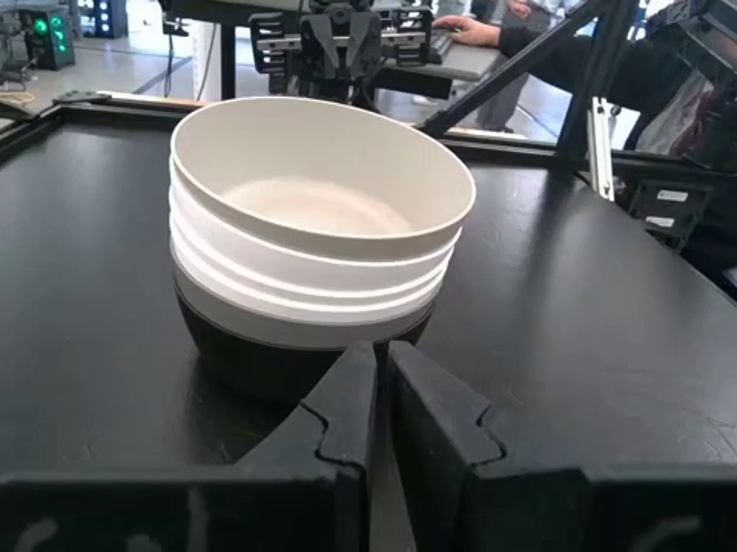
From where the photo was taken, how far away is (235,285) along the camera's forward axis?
0.739 ft

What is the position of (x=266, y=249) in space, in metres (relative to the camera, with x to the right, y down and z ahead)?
(-0.044, -0.012, 0.212)

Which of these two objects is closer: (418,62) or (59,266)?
(59,266)

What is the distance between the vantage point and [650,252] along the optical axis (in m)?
0.533

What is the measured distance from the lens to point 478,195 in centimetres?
60.6

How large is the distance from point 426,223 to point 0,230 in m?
0.358

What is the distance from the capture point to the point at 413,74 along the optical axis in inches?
40.66

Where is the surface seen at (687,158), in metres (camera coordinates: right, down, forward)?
(0.491, -0.182, 0.795)

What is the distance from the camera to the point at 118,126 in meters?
0.656

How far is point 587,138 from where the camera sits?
71.2cm

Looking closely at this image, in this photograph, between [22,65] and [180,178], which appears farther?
[22,65]

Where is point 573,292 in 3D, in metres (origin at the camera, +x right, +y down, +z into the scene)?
(0.176, 0.014, 0.440)

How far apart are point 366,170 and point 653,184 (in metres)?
0.615

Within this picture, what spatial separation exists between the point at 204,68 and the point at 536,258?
1.649 meters

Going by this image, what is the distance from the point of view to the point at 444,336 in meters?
0.361

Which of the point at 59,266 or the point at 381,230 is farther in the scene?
the point at 59,266

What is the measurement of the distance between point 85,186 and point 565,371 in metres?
0.475

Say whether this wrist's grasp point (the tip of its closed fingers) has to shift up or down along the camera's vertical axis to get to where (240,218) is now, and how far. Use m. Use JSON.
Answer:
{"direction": "up", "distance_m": 0.044}

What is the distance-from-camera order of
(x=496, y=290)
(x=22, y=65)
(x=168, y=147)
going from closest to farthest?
(x=496, y=290) → (x=168, y=147) → (x=22, y=65)

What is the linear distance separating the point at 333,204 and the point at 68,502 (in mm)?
311

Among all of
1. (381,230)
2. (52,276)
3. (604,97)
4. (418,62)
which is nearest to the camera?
(381,230)

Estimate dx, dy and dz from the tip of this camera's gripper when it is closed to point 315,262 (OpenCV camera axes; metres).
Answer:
(-0.026, -0.026, 0.103)

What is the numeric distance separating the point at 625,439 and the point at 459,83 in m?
0.900

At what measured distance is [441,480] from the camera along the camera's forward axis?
0.233 feet

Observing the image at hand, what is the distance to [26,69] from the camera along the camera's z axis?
167.24 inches

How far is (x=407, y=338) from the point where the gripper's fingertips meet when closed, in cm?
16.0

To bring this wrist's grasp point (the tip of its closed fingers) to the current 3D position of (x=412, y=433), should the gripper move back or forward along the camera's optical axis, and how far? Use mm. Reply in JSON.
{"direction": "back", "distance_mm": 25}
